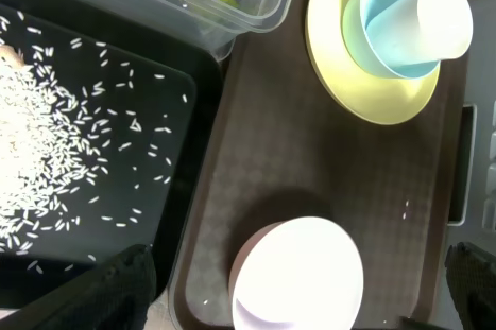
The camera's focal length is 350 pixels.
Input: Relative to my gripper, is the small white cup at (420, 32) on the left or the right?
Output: I'm going with right.
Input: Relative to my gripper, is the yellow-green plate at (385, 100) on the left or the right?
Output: I'm going with right.
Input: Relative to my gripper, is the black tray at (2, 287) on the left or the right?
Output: I'm going with left.
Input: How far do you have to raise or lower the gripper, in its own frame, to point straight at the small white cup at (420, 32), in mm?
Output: The TCP, moving up or down in the gripper frame to center on the small white cup at (420, 32), needs to go 25 millimeters up.
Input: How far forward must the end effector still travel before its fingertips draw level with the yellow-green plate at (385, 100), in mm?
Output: 295 millimeters.
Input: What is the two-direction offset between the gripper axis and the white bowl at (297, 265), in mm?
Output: In the tool frame, pointing the fingers straight at the white bowl at (297, 265) calls for a shift of 1 millimeter left and 175 millimeters down.
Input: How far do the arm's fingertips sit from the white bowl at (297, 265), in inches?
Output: The fingertips are 9.5 inches from the white bowl at (297, 265).
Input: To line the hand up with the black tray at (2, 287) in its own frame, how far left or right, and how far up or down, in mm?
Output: The sideways and vertical offset from the gripper's axis to the black tray at (2, 287) is 186 millimeters left and 106 millimeters down.
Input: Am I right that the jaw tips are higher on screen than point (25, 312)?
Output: Yes.
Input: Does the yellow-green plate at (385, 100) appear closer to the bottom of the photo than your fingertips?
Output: No.
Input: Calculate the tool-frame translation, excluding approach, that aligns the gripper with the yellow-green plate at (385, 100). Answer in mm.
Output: The sideways and vertical offset from the gripper's axis to the yellow-green plate at (385, 100) is 96 millimeters right and 58 millimeters down.
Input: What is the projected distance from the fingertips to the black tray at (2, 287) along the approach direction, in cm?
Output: Approximately 8.1 centimeters.
